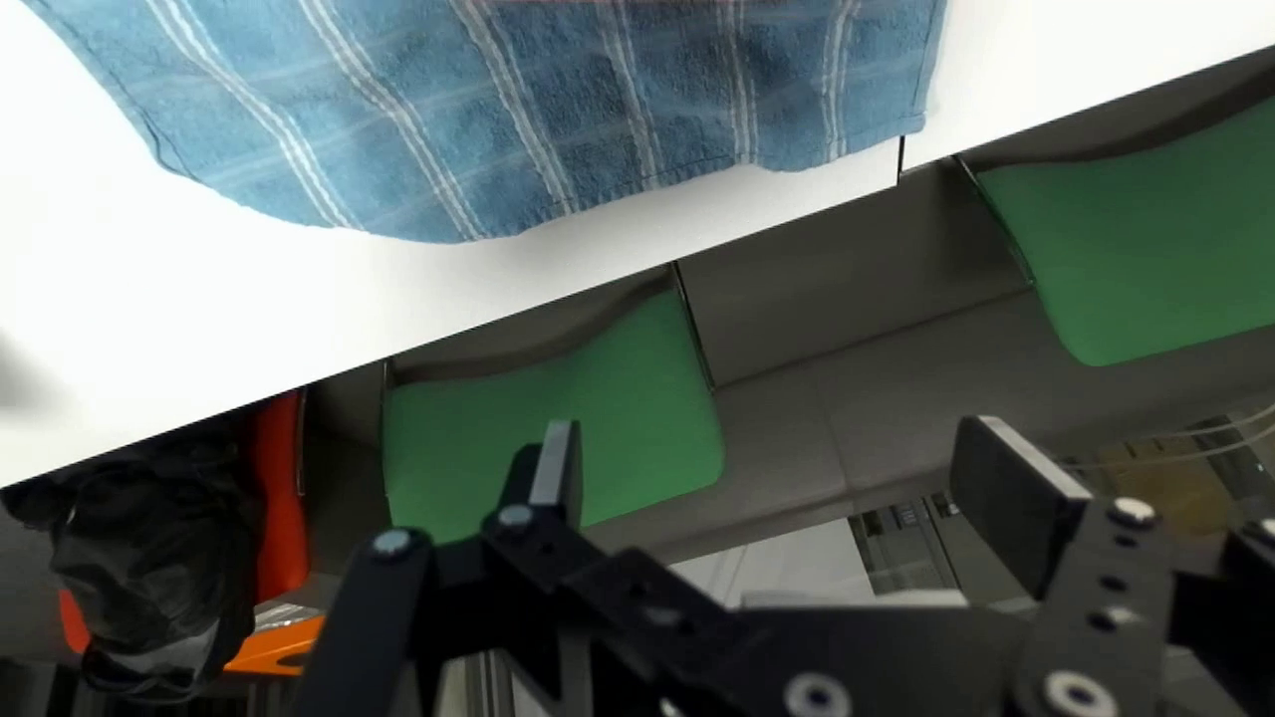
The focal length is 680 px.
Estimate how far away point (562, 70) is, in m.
0.34
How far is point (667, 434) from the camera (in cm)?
86.6
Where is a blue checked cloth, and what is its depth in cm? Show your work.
Pixel: (426, 120)
Opposite edges: (132, 121), (922, 121)
Size in the image = 922 − 132 = 790 px
Actual size ≈ 42.2 cm
Depth = focal length × actual size ÷ size in the image = 680 × 42.2 ÷ 790 = 36.3 cm
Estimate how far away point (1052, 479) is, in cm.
12.4
